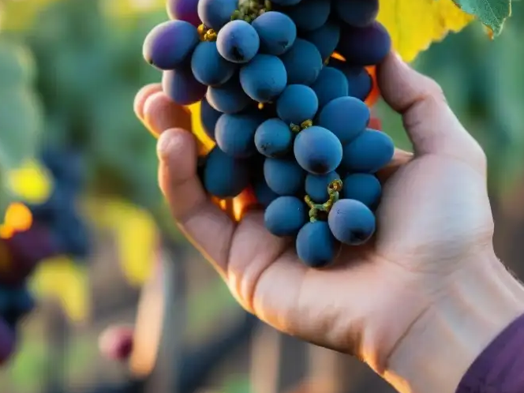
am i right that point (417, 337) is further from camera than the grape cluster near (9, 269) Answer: No.
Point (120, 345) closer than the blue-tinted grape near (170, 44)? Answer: No.
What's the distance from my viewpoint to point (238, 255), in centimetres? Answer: 55.4 cm.
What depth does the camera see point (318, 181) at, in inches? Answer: 19.4 in.
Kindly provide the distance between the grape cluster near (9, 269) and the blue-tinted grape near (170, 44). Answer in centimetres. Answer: 39.1 cm.
